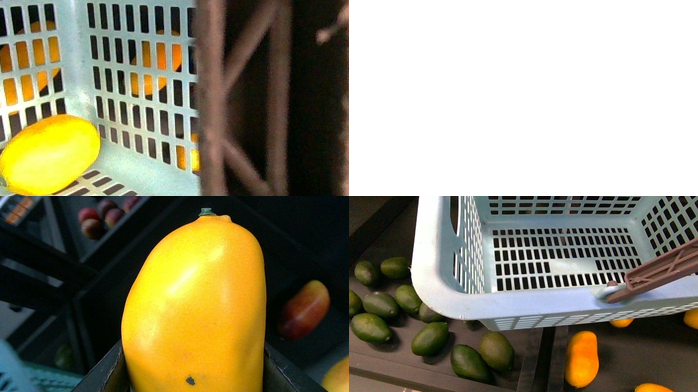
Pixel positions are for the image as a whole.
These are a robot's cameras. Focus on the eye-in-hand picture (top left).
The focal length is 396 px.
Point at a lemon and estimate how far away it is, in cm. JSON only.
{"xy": [47, 154], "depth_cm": 30.3}
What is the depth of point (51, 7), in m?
0.331
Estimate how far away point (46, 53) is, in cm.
31.9
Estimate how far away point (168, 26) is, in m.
0.284
